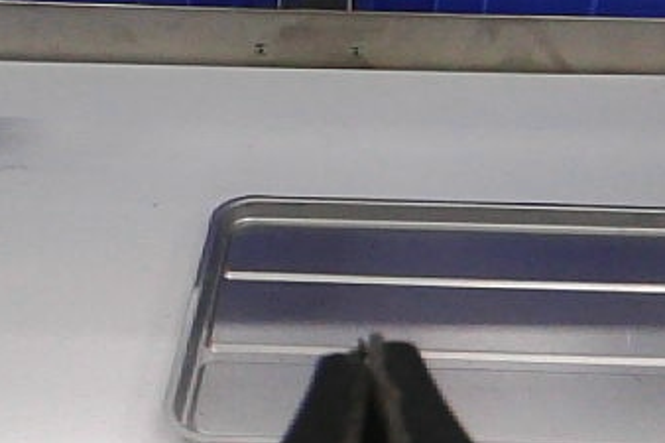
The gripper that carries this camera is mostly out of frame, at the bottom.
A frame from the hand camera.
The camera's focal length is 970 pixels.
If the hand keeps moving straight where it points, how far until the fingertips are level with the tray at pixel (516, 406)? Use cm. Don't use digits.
nineteen centimetres
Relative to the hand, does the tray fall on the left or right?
right
